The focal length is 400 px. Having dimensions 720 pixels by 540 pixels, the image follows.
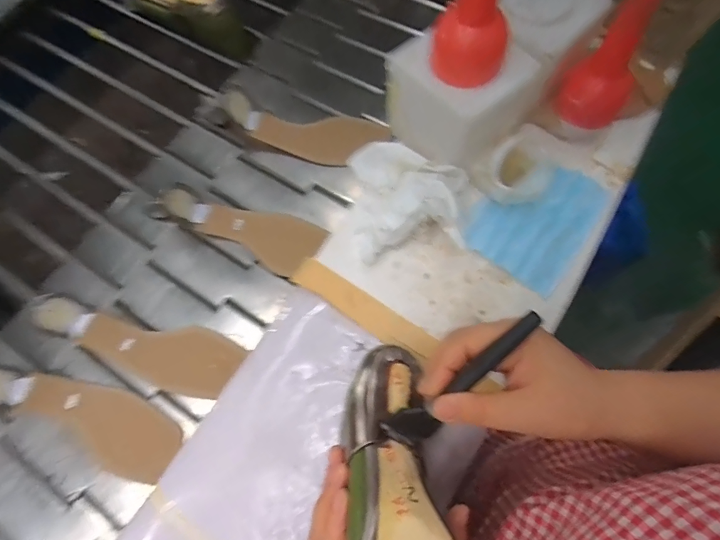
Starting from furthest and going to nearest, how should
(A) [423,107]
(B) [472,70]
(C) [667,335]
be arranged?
(C) [667,335] > (A) [423,107] > (B) [472,70]

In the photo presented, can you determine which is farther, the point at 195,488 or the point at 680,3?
the point at 680,3

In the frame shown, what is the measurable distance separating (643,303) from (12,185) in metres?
1.39

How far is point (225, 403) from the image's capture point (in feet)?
1.36

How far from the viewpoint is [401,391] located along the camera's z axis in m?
0.33

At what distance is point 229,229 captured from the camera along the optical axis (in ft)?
1.73

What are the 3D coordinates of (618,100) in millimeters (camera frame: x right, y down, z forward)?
(276, -181, 432)

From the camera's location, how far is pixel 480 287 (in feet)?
1.40

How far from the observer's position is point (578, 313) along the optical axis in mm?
1111

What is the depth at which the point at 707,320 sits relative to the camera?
64.7 centimetres

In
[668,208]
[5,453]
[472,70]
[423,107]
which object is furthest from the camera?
[668,208]

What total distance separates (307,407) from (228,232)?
250 millimetres

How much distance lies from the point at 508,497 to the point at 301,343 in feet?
0.81

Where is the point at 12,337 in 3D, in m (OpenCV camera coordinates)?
(-0.447, 0.087, 0.522)

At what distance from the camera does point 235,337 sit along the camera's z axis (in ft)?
1.60

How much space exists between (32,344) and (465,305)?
21.33 inches

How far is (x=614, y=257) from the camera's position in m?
1.01

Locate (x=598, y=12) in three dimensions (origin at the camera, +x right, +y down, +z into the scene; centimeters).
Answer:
(22.8, -24.6, 38.7)

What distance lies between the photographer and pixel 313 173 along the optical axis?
55.7cm

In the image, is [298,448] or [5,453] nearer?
[298,448]

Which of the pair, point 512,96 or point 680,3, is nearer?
point 512,96

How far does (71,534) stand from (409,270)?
45.7 cm

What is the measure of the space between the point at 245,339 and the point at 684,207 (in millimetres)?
889
